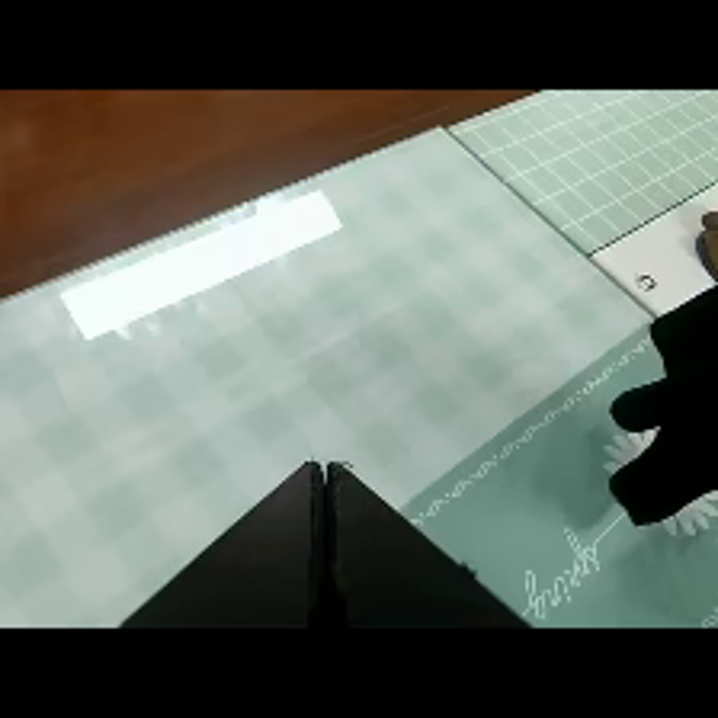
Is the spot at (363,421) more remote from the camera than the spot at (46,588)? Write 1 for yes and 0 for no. 1
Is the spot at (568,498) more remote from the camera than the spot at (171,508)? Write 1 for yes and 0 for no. 1
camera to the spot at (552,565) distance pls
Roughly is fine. 68 cm
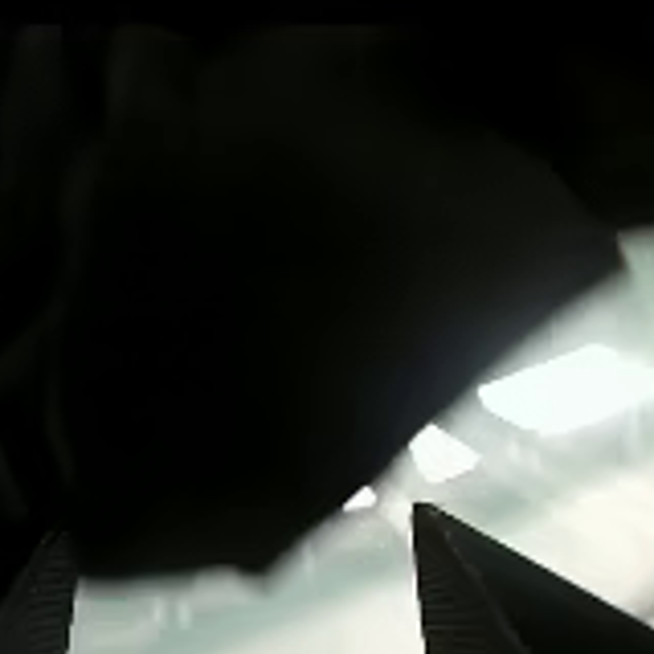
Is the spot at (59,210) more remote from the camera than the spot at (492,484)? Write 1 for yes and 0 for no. 0
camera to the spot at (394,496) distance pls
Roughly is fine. 27 cm
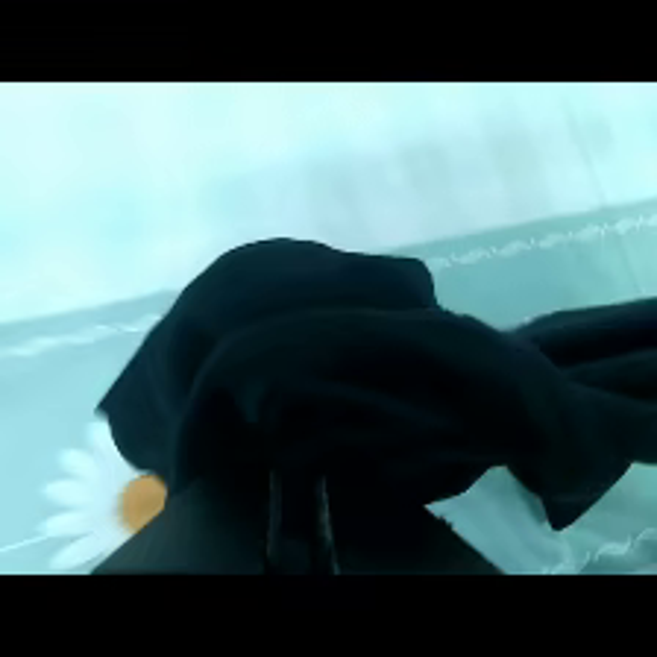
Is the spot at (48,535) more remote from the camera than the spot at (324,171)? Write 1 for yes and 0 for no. 0
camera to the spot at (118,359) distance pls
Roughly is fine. 44 cm
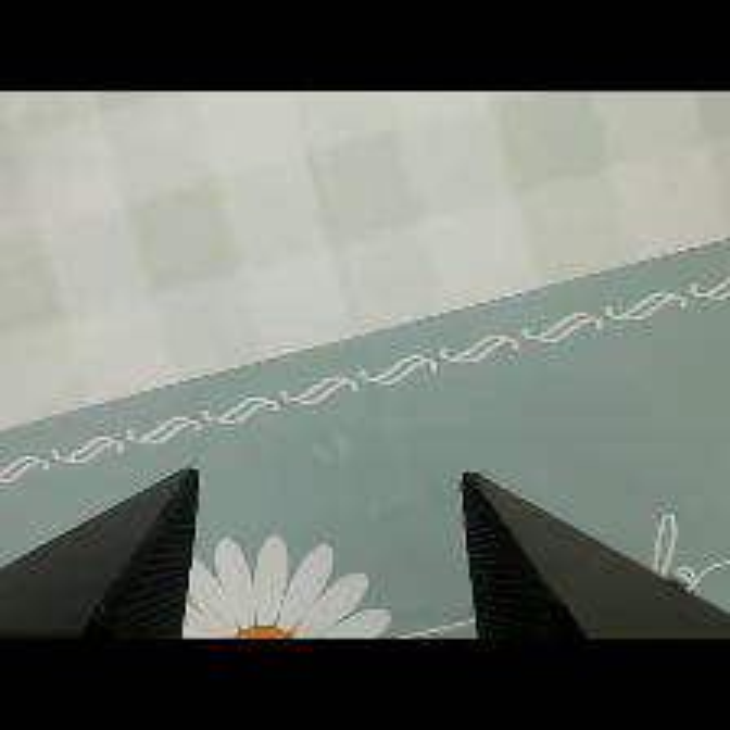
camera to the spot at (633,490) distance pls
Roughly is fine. 34 cm
